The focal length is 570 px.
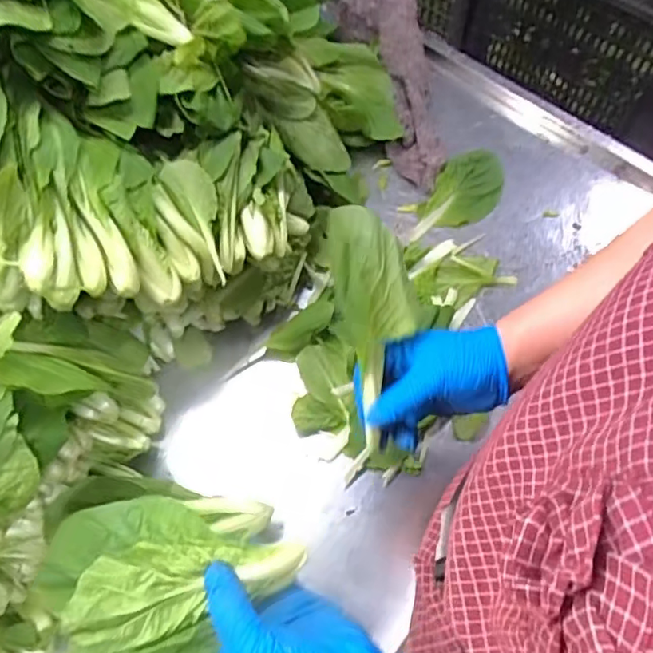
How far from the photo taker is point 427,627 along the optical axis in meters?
0.401

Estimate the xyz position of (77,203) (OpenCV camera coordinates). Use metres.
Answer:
(-0.182, -0.090, 0.420)

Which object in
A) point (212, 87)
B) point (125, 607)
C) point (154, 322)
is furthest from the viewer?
point (154, 322)

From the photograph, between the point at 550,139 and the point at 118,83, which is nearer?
the point at 118,83

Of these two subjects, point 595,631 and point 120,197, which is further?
point 120,197

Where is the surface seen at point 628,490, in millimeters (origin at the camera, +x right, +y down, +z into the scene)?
(104, 57, 198)

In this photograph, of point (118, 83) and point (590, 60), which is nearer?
point (118, 83)

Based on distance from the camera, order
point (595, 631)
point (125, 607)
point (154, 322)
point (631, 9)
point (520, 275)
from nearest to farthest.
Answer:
point (595, 631) → point (125, 607) → point (154, 322) → point (520, 275) → point (631, 9)

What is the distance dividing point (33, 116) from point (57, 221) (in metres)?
0.076

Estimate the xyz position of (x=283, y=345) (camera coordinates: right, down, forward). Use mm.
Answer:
(-44, 19, 592)

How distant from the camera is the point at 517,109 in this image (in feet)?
2.436

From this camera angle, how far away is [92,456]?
51.9 cm

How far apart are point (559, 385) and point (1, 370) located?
0.338 m

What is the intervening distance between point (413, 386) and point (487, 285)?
26.0 cm

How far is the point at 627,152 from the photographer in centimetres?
70.5

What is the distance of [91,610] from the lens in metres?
0.339

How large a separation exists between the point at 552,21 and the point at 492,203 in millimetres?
671

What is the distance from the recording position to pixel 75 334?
0.484 metres

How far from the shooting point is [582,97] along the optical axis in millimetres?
1224

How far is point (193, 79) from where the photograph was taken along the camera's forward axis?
47.7 centimetres

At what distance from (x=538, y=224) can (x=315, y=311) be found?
11.70 inches

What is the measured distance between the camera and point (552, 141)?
73.7cm

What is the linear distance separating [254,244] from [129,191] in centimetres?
12.2
